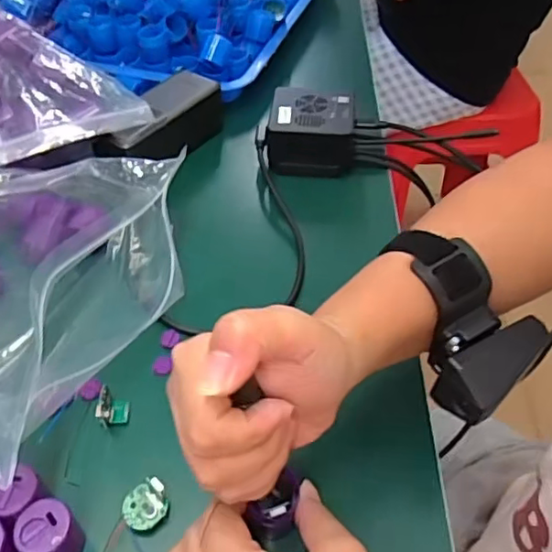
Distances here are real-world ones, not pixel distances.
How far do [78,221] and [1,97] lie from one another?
12.0 centimetres

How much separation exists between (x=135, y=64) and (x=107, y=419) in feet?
1.364

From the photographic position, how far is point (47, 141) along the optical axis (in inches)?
18.70

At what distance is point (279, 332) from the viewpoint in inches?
9.61

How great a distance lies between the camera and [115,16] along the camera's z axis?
653 millimetres

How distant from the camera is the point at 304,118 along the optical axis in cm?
53.6

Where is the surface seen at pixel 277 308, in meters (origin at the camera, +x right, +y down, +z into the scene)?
(0.001, 0.013, 0.262)

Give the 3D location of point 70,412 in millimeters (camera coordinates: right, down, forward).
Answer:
(-131, 85, 387)

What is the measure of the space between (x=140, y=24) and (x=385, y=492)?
0.539 m

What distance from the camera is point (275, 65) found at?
2.255 feet

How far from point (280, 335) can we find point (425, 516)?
18.5 centimetres

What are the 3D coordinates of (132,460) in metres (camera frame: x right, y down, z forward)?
(-0.088, 0.111, 0.373)

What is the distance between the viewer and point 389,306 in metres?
0.304

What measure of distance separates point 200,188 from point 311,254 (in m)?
0.139

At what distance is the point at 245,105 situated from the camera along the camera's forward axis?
644 millimetres

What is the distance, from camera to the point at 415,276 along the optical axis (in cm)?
31.3

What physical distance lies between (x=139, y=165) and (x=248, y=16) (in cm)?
30.5

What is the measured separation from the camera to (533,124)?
1.157 metres
